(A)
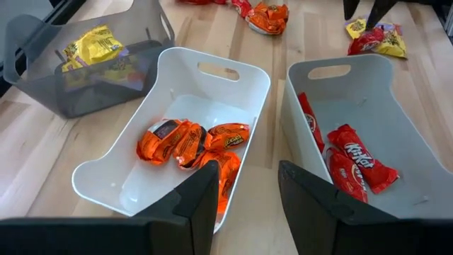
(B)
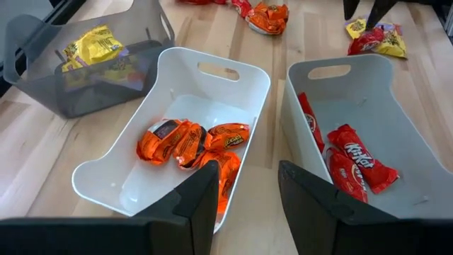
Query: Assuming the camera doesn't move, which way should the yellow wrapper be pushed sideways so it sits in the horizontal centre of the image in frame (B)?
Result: Right
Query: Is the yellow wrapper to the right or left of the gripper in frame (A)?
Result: Left
